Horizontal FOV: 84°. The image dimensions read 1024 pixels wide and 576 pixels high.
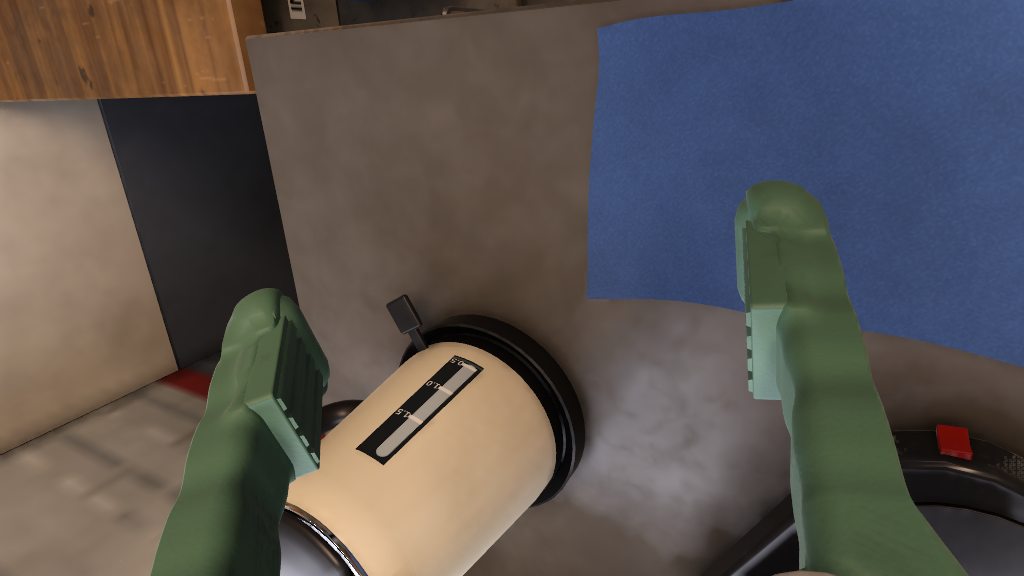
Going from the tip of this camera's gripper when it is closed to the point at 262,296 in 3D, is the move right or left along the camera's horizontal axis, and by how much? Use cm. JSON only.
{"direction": "left", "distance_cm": 5.7}

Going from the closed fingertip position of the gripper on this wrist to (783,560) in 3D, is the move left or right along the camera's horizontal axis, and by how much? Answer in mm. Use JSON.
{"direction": "right", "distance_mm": 179}

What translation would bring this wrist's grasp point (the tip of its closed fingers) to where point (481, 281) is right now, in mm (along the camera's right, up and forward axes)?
(-26, 5, 329)

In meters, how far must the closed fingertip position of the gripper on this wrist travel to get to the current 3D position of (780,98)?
0.255

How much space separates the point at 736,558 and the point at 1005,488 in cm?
17.0

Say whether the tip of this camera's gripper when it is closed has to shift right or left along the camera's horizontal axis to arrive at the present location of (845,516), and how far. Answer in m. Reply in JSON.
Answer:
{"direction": "right", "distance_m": 0.035}

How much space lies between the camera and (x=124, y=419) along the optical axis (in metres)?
1.029

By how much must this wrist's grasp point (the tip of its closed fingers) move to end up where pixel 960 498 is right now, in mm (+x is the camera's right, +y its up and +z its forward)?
(242, -114, 171)

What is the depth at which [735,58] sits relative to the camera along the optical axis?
31.8cm

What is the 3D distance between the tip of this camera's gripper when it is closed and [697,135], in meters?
0.253

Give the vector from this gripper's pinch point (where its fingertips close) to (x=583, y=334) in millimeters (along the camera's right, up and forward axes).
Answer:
(54, -36, 298)

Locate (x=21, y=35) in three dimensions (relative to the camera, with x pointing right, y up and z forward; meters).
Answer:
(-0.645, 0.332, 0.744)

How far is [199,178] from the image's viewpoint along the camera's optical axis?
1.171 m

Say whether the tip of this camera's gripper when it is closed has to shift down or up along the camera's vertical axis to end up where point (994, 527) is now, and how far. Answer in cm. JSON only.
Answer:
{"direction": "down", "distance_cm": 12.7}

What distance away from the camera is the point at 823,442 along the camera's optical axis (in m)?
0.069

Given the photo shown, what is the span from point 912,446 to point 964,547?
0.057 metres

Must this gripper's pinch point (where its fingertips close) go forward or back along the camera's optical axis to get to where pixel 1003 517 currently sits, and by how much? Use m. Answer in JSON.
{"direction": "forward", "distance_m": 0.162}

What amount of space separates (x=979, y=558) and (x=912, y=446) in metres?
0.065

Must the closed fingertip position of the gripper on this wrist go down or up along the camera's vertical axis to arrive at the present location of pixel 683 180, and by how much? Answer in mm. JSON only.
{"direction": "up", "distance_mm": 68}

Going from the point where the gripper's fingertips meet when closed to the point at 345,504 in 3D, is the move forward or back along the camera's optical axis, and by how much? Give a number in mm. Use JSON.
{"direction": "forward", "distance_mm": 186}
